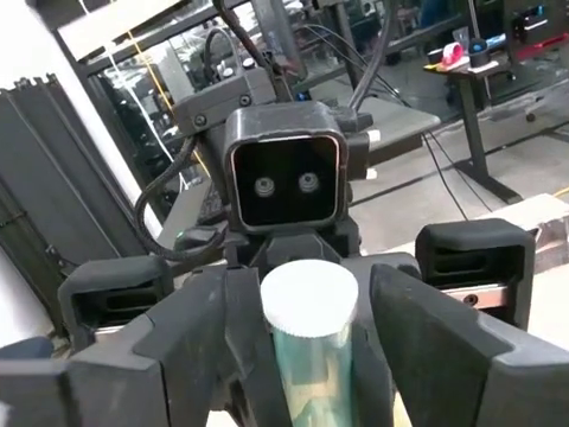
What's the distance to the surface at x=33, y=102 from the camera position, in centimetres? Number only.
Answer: 272.7
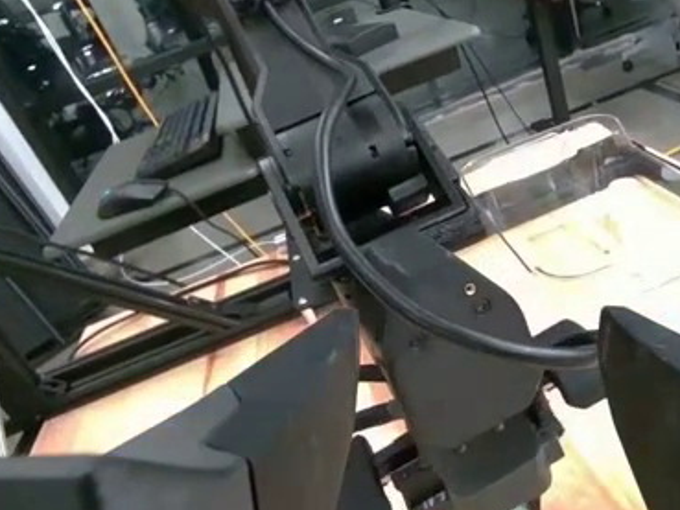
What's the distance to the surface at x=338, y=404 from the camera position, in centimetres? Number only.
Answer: 9.0
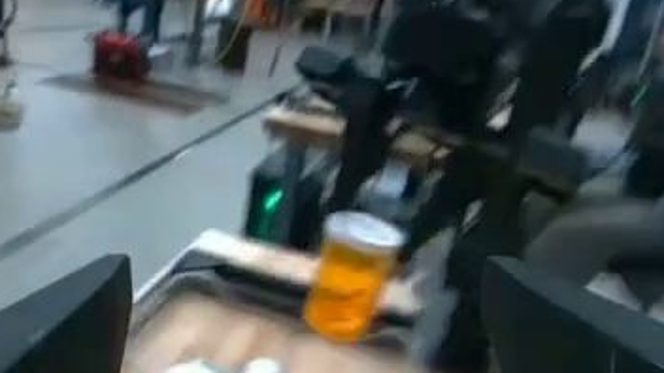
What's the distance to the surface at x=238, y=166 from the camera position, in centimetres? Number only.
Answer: 391.5
